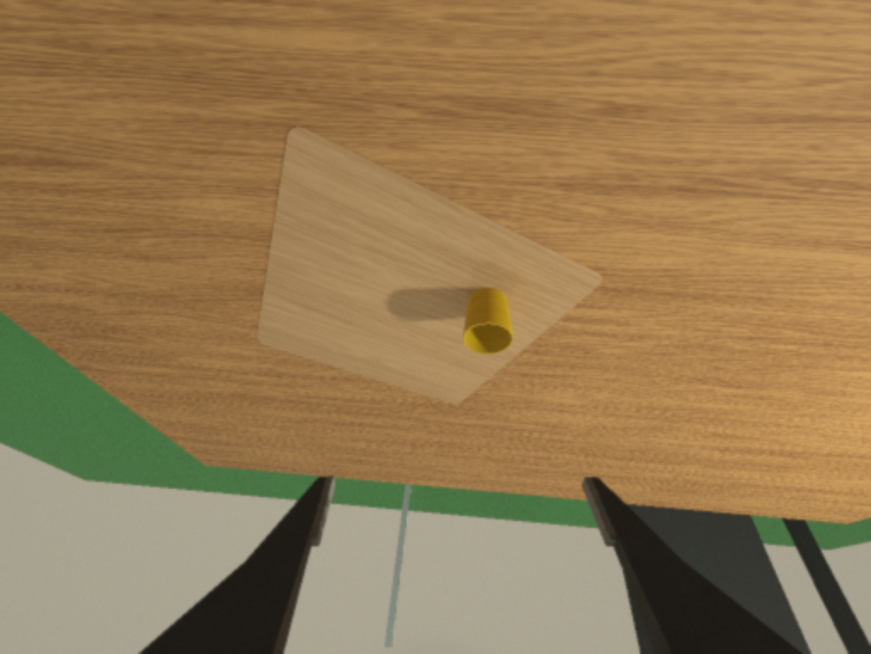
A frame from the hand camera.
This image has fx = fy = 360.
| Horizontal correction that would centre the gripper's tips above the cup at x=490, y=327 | 6.2 in |
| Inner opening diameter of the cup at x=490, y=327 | 1.8 in |
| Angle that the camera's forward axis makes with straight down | 50 deg |
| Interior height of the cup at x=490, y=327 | 1.8 in |
